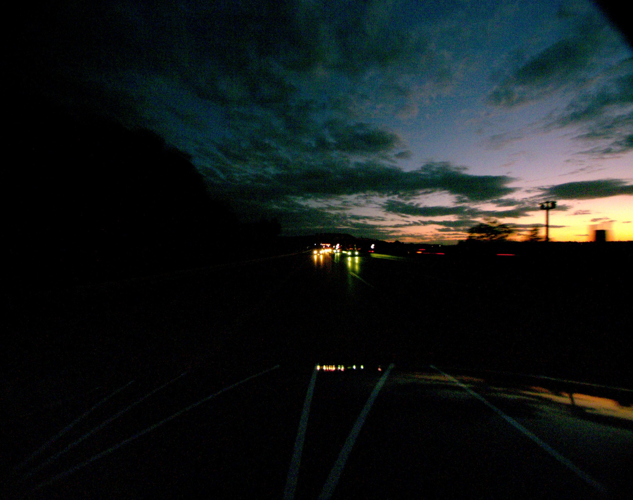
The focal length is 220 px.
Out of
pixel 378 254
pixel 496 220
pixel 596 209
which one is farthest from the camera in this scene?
pixel 496 220

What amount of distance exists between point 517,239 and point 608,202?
11.1m

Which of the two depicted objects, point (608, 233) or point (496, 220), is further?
point (496, 220)

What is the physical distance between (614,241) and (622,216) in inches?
19.7

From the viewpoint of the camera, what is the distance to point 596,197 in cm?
481

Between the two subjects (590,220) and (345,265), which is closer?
(590,220)

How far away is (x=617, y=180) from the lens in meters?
4.46

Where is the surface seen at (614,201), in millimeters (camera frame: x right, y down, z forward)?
(6066, -1047, 4539)

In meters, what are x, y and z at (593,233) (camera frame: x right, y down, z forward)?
(6.10, -0.43, 4.91)

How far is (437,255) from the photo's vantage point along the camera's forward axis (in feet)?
71.4

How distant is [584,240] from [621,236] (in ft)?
2.03

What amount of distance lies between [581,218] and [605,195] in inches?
23.3

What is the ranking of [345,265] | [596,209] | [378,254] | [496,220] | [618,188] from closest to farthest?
[618,188]
[596,209]
[345,265]
[378,254]
[496,220]

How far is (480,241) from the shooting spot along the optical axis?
46.0m

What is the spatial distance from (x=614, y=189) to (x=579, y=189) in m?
0.66

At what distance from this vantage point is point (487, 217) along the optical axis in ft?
146

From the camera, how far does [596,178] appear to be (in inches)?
189

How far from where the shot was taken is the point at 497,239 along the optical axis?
140 ft

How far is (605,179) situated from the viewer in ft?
15.4

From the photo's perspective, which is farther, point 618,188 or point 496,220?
point 496,220

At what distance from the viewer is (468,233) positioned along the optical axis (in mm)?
49367

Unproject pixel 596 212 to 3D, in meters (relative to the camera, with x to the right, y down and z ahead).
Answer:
(6.08, -0.87, 4.85)

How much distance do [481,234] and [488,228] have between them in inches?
182
